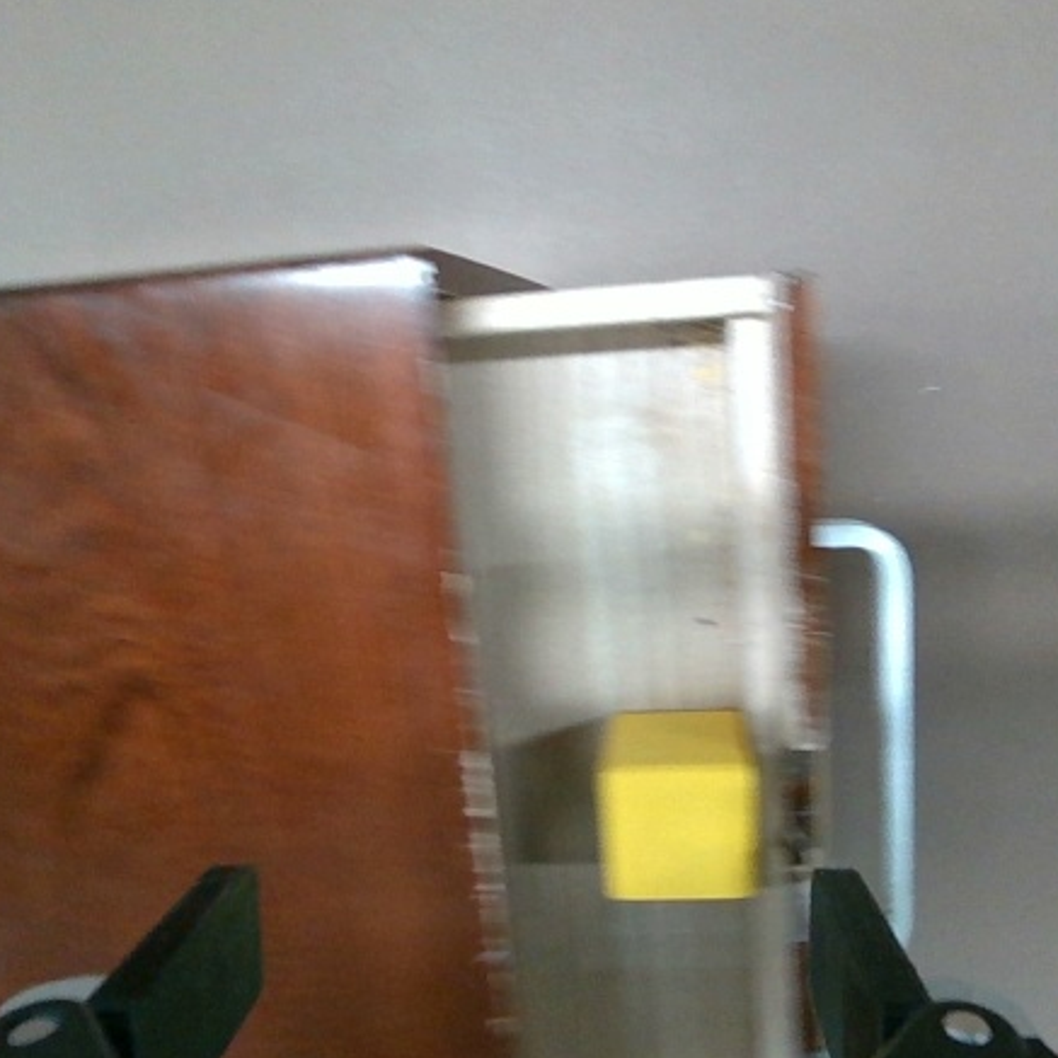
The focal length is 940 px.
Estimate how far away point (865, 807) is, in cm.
48.1
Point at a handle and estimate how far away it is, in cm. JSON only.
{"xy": [892, 683], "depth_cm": 46.5}
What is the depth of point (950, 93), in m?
0.41
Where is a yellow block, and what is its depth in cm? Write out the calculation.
Position in the image: (676, 780)
Edges: (677, 713), (677, 899)
Size in the image = 899 - 713 = 186 px
Actual size ~ 6.4 cm
Depth = focal length * actual size / size in the image = 940 * 6.4 / 186 = 32.3 cm
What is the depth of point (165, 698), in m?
0.28
